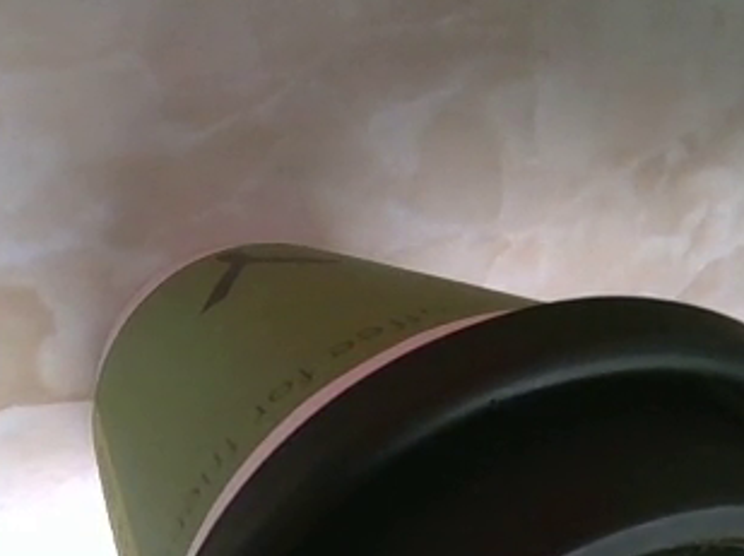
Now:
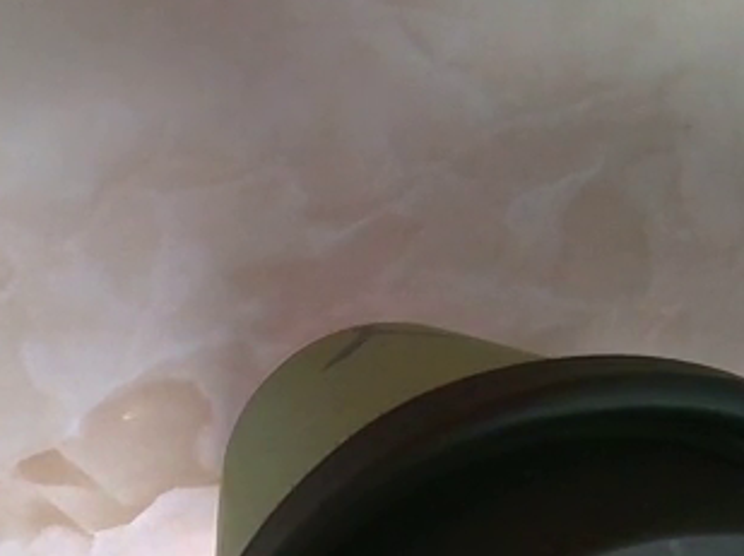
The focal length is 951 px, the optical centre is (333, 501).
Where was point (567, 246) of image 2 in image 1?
[425, 165]
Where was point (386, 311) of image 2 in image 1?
[244, 222]
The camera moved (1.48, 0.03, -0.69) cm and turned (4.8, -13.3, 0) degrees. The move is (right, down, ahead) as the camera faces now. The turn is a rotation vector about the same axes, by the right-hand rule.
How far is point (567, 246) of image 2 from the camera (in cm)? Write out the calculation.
Match in image 1: (425, 165)
Lens distortion: small
With the camera's turn undone = (425, 165) rotated by (-4.8, 13.3, 0) degrees = (652, 238)
Disparity in x = 652 − 567 = 85 px
Pixels from centre = 652 − 333 = 319 px
Depth = (focal length × move right − pixels from centre × move ahead) ÷ disparity = (951 × 1.48 − 319 × (-0.69)) ÷ 85 = (1407.48 − (-220.11)) ÷ 85 = 1627.59 ÷ 85 = 19.1 cm
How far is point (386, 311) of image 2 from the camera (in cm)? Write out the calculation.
Match in image 1: (244, 222)
Lens distortion: small
With the camera's turn undone = (244, 222) rotated by (-4.8, 13.3, 0) degrees = (466, 306)
Disparity in x = 466 − 386 = 80 px
Pixels from centre = 466 − 333 = 133 px
Depth = (focal length × move right − pixels from centre × move ahead) ÷ disparity = (951 × 1.48 − 133 × (-0.69)) ÷ 80 = (1407.48 − (-91.77)) ÷ 80 = 1499.25 ÷ 80 = 18.7 cm
